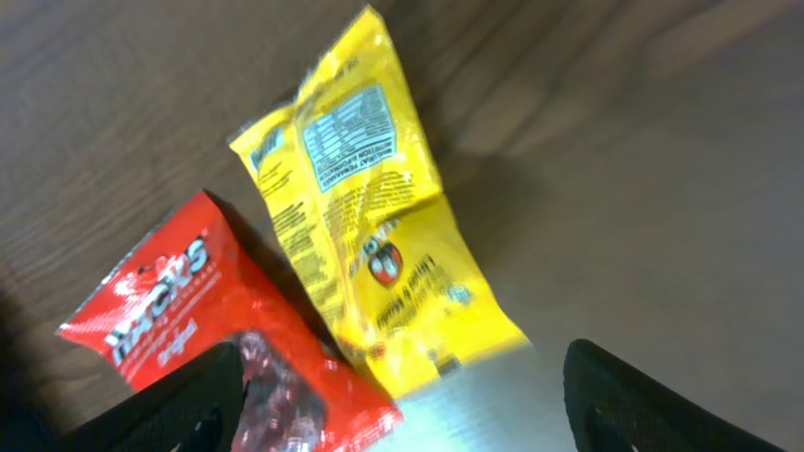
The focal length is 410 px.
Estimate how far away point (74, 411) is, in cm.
27.6
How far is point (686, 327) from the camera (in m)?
0.19
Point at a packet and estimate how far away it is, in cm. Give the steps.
Position in the image: (336, 156)
Endpoints: (305, 80), (439, 377)
Size in pixels = sqrt((439 - 305)**2 + (377 - 80)**2) = 326 px
Physical size ~ 15.4 cm
Distance from the camera = focal length * physical size / size in pixels = 410 * 15.4 / 326 = 19.4 cm
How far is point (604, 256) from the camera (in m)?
0.20
